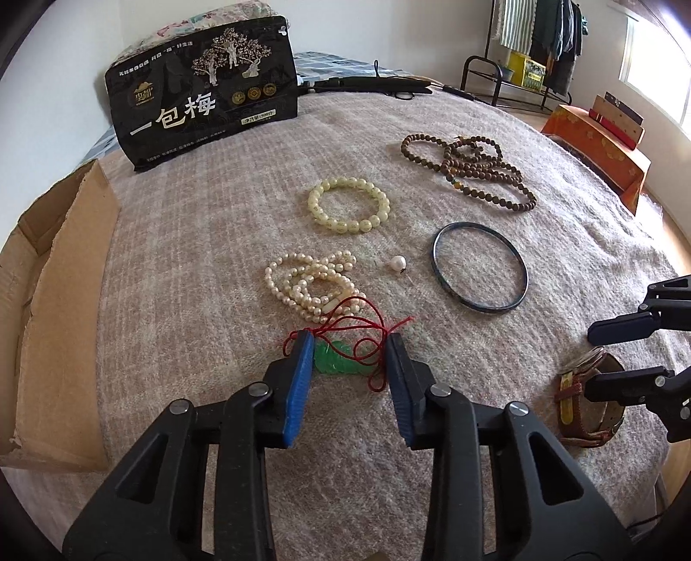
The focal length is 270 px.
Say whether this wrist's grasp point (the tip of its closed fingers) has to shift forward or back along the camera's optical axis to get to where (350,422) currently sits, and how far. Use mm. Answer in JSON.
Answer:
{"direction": "back", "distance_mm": 31}

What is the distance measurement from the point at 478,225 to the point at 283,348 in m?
0.150

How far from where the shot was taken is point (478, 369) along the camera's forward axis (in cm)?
11.3

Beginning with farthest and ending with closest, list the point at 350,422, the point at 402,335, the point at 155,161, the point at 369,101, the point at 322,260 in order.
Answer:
1. the point at 369,101
2. the point at 155,161
3. the point at 322,260
4. the point at 402,335
5. the point at 350,422

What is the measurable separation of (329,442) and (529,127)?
20.32 inches

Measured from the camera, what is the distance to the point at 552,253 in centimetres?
16.2

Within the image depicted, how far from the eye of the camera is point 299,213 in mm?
178

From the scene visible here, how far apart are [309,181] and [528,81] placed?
7.589 ft

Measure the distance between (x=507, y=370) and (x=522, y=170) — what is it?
9.25 inches

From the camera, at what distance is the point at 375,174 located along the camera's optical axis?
0.691 feet

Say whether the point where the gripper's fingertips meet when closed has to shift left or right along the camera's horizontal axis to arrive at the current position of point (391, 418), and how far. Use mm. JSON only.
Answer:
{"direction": "right", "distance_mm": 19}

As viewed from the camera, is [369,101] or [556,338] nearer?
[556,338]

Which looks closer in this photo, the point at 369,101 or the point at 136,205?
the point at 136,205

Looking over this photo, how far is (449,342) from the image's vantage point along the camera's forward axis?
122mm

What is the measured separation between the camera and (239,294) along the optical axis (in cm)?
13.8

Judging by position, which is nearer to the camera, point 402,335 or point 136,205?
point 402,335

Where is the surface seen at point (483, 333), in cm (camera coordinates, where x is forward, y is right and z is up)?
(12.5, 7.2, -3.3)

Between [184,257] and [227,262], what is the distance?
0.118ft

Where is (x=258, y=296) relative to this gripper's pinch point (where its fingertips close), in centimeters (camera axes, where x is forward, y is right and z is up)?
(0.7, -4.8, 2.2)

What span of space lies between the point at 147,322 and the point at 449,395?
0.522 feet

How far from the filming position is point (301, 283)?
137mm

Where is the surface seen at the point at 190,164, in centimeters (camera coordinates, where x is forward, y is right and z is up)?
(23.7, -17.0, 11.7)

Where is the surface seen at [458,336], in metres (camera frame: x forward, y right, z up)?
(0.124, 0.056, -0.033)

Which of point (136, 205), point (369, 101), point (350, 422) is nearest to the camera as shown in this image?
point (350, 422)

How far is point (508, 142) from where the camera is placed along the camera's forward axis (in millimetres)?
278

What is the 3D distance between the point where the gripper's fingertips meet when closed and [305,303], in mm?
28

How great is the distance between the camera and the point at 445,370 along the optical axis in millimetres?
114
